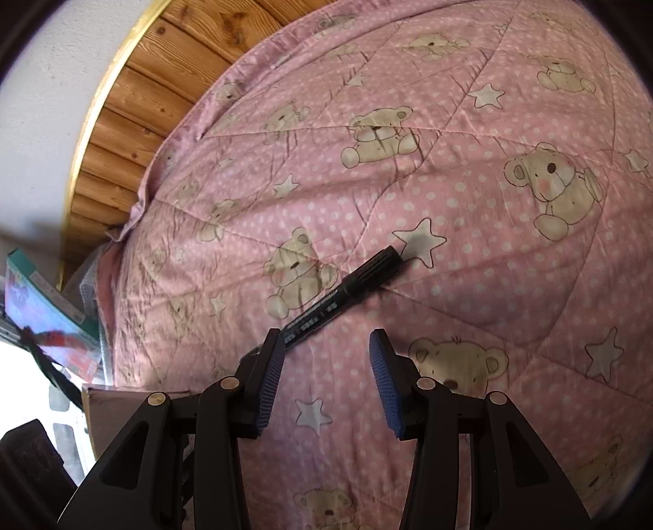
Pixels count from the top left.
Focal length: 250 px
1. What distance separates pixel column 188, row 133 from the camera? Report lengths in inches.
roughly 12.8 in
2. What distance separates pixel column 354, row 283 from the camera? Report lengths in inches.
roughly 5.3 in
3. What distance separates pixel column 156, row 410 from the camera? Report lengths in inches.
roughly 2.2 in
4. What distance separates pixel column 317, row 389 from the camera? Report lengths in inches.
roughly 5.6 in
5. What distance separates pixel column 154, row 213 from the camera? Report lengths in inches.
roughly 14.8 in
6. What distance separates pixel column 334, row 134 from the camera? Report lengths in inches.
roughly 7.3 in
